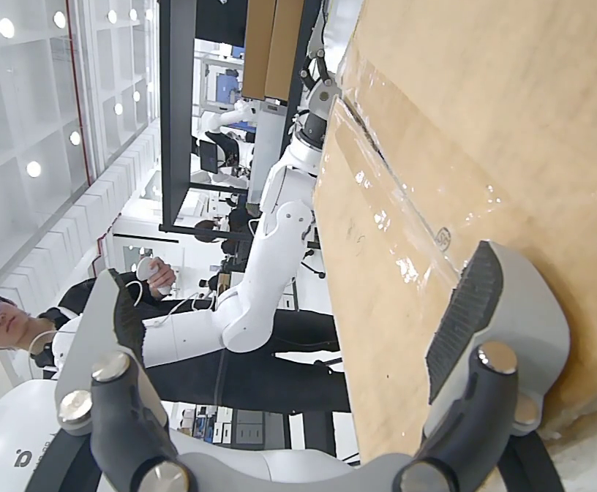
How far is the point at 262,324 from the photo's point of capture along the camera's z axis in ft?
2.07

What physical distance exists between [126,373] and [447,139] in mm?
132

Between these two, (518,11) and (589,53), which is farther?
(518,11)

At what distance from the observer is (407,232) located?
0.17 m

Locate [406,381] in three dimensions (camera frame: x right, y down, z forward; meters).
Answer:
(0.050, 0.065, 0.164)

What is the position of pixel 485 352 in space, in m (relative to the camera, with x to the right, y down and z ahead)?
(0.037, 0.022, 0.069)

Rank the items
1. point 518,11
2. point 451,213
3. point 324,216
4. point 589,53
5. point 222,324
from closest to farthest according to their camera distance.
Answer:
point 589,53, point 518,11, point 451,213, point 324,216, point 222,324

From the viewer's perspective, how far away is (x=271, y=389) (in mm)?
945

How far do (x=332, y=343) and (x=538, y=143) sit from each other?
982mm

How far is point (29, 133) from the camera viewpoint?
425.4 cm

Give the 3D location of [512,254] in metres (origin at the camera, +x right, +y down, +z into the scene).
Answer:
(0.052, 0.003, 0.084)

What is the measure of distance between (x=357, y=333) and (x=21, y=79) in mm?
5311

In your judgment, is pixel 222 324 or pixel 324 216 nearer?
pixel 324 216

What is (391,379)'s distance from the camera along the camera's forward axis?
181 mm

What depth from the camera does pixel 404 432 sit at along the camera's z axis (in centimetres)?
16.1

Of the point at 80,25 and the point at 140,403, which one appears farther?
the point at 80,25

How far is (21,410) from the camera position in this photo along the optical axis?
44.0cm

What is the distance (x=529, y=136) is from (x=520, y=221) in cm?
2.4

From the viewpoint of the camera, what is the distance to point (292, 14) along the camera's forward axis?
2.634ft

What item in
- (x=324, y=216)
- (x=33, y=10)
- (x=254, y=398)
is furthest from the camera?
(x=33, y=10)

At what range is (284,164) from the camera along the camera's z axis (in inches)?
19.99

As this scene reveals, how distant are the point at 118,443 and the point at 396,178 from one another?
159 millimetres

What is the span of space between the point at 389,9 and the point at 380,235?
0.13 m
